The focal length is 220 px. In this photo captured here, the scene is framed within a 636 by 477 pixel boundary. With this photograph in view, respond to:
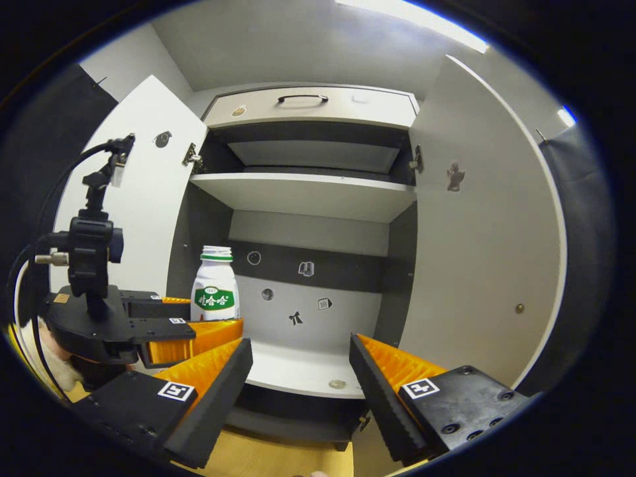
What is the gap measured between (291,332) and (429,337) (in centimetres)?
44.1

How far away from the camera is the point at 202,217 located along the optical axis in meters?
0.47

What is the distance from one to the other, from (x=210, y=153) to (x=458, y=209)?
53.2 cm

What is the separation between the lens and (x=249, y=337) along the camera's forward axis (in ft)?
1.81

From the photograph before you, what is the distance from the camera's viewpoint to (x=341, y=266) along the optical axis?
0.58 metres

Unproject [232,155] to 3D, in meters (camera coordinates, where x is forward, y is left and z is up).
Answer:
(0.554, 0.250, 0.288)

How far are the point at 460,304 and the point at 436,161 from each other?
222mm

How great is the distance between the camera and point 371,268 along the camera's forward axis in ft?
1.89

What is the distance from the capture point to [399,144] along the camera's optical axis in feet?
1.41

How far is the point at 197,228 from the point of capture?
0.45 meters

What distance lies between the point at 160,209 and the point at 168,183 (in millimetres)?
60

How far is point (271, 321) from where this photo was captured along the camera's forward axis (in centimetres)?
56.5

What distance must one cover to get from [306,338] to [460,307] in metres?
0.49

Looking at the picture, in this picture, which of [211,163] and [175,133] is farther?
[211,163]

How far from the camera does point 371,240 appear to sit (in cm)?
59.0

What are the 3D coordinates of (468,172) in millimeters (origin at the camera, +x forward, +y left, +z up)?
(180, -171, 83)

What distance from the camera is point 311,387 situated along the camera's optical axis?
12.40 inches

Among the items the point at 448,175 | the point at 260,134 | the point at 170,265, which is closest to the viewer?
the point at 448,175

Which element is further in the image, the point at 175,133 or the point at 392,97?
the point at 392,97

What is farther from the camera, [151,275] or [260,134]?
[260,134]

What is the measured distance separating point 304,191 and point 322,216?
0.608 ft

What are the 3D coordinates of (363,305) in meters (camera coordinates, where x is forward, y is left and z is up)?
(0.559, -0.131, -0.213)

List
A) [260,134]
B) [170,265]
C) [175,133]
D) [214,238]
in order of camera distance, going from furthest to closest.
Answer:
[214,238]
[260,134]
[170,265]
[175,133]
